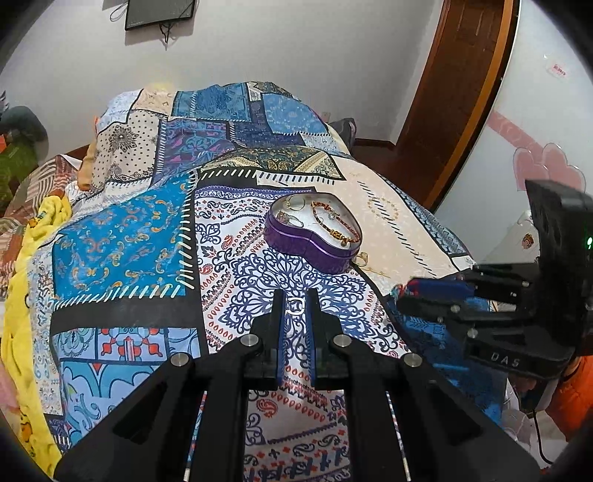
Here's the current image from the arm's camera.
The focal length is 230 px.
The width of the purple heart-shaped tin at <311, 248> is 10 centimetres.
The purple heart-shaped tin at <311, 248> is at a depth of 22 centimetres.
